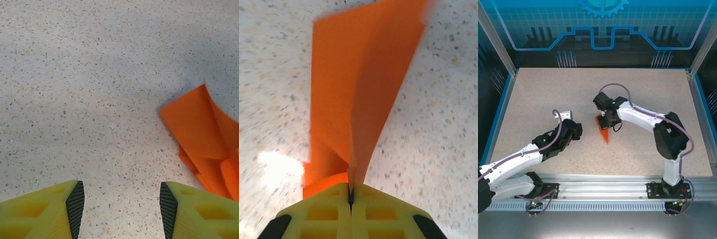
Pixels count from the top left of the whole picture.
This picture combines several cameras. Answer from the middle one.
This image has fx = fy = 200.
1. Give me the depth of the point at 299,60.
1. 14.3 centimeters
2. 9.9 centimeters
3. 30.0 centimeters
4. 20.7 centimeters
1
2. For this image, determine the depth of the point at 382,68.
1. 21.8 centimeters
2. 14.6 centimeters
2
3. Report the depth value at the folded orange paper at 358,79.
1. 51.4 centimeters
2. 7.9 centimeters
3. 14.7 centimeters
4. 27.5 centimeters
3
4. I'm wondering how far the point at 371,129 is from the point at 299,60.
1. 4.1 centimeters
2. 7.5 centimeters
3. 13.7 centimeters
2
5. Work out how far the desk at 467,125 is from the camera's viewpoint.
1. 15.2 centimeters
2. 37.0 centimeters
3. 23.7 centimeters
1
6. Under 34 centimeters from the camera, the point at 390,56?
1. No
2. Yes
2
